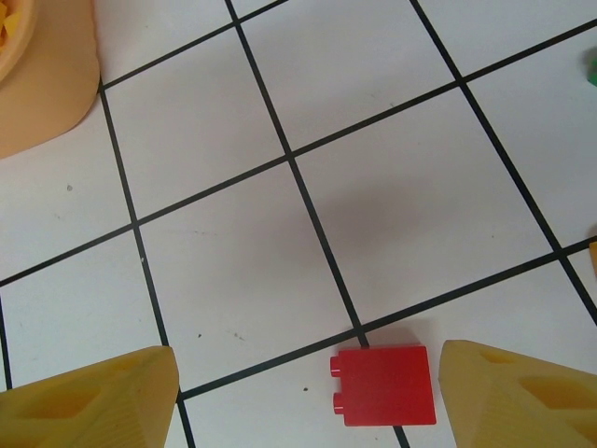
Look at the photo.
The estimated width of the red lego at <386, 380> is thirty-nine millimetres.
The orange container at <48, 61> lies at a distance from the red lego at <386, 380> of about two hundred thirty-three millimetres.
